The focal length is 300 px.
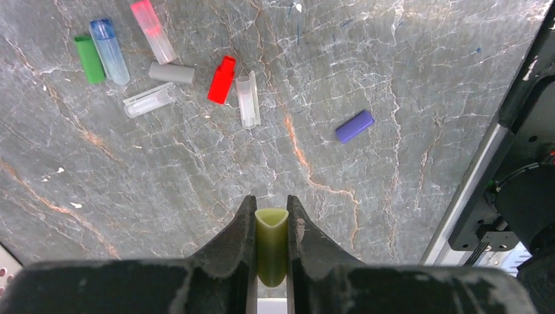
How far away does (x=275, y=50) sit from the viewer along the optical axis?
0.212 metres

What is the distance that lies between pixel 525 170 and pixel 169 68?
0.293 m

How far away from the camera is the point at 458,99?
0.232m

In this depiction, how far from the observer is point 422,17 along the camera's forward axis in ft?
0.650

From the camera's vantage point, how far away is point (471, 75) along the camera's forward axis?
0.221 m

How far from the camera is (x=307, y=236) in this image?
0.300 feet

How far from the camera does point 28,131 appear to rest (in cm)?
25.5

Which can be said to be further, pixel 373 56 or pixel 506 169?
pixel 506 169

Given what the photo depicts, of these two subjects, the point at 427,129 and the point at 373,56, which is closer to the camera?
the point at 373,56

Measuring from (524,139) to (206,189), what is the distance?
11.02 inches

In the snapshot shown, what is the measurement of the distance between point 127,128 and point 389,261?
12.67 inches

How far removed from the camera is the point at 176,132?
0.832ft

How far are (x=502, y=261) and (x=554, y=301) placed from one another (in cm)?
19.9

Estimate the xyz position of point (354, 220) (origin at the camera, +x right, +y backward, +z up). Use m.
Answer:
(0.081, -0.318, -0.067)

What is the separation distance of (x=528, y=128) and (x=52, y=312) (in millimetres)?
309

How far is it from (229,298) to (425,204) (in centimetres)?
29.9

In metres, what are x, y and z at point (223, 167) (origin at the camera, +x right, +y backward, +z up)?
(-0.049, -0.277, -0.010)

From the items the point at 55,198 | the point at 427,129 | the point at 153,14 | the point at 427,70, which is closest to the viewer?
the point at 153,14

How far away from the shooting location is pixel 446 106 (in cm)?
23.6

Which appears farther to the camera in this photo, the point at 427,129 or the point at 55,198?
the point at 55,198

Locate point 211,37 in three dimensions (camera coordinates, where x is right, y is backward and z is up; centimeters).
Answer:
(-4.5, -20.7, 8.1)

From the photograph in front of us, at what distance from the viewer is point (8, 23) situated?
0.203 metres

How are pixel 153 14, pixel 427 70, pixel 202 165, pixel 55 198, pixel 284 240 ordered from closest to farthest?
pixel 284 240 < pixel 153 14 < pixel 427 70 < pixel 202 165 < pixel 55 198
